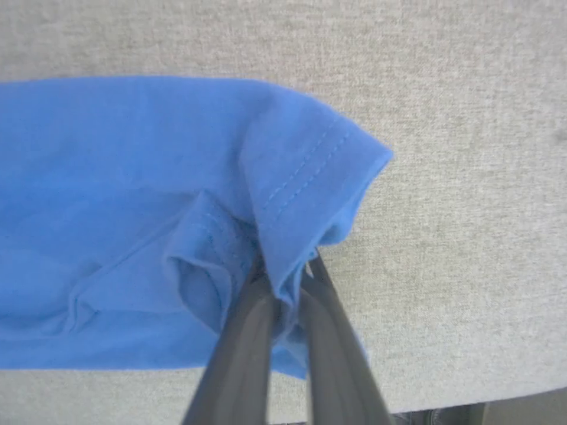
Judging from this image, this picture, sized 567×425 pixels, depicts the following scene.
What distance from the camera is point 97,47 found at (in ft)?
0.34

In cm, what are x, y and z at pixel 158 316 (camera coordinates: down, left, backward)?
(4.5, 5.4, -12.6)

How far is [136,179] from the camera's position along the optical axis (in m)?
0.11

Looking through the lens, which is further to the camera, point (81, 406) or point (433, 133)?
point (81, 406)

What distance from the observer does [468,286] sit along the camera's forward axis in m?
0.15

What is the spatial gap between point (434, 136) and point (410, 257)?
2.19 inches

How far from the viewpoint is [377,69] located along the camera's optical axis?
0.375 ft

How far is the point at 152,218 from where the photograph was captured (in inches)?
4.43

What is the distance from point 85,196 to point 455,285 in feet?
0.56

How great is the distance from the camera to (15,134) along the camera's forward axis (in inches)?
3.95

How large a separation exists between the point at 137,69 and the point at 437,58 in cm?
11.6

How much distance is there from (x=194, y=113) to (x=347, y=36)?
6.5 centimetres

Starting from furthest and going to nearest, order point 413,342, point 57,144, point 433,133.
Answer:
point 413,342, point 433,133, point 57,144

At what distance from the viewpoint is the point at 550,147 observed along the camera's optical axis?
0.13 m

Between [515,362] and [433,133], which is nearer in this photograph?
[433,133]

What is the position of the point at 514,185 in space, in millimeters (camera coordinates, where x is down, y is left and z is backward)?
(-12, -105, -132)

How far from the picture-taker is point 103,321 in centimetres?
12.7
